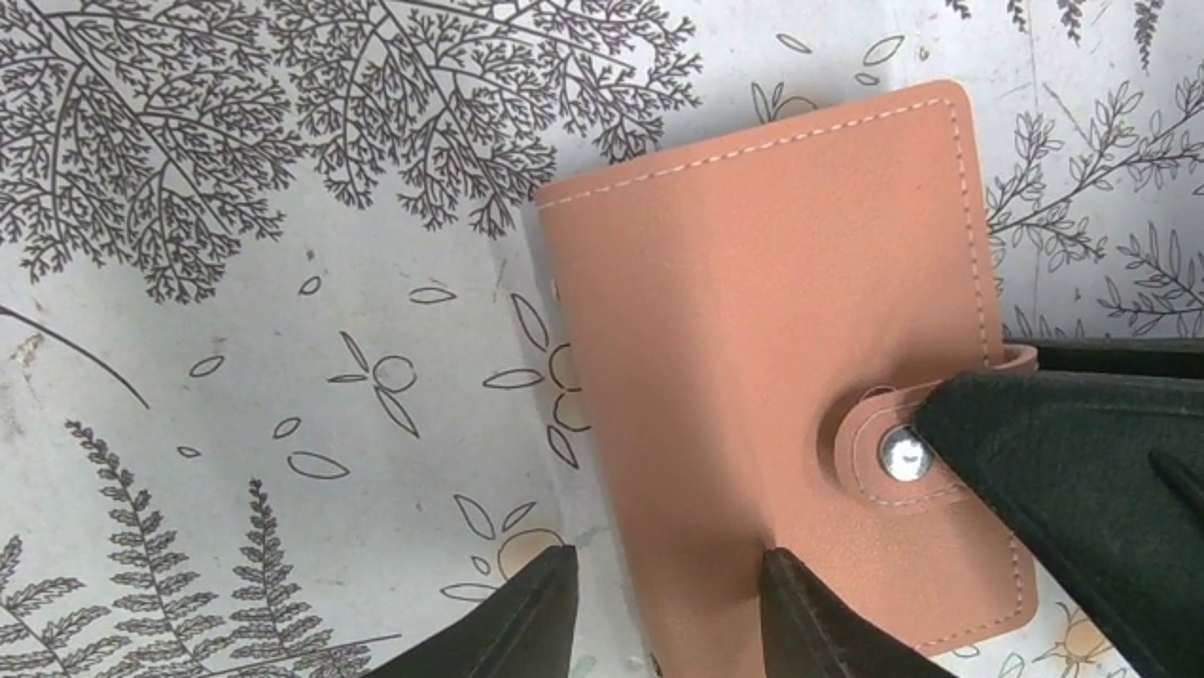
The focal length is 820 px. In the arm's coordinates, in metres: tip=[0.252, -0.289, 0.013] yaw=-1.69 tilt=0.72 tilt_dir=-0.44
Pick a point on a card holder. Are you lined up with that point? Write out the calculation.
Card holder: pixel (769, 254)
Where the gripper would land, going straight down: (669, 563)
Offset right in the picture ≈ 0.015 m
Offset up in the picture ≈ 0.055 m
Picture right, in the arm's axes = (cos(yaw), sin(yaw)) = (cos(-1.69), sin(-1.69)) = (-0.119, -0.993)
Picture up, in the arm's axes = (-sin(yaw), cos(yaw)) = (0.993, -0.119)
Move = offset right · picture right + offset up · picture up = 0.015 · (-0.119, -0.993) + 0.055 · (0.993, -0.119) = (0.053, -0.021) m
Target = tip + move = (0.252, -0.289) + (0.053, -0.021) = (0.305, -0.310) m
Length of the move = √(0.053² + (-0.021)²) = 0.057 m
Lined up (within 0.02 m)? 0.057 ≥ 0.02, so no
